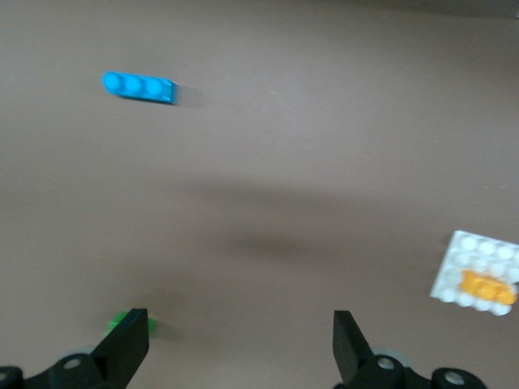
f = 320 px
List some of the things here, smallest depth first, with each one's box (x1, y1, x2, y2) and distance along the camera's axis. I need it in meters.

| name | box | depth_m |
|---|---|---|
| blue building block | [101, 71, 177, 104] | 0.456 |
| orange building block | [460, 270, 517, 305] | 0.517 |
| white building block plate | [431, 230, 519, 315] | 0.526 |

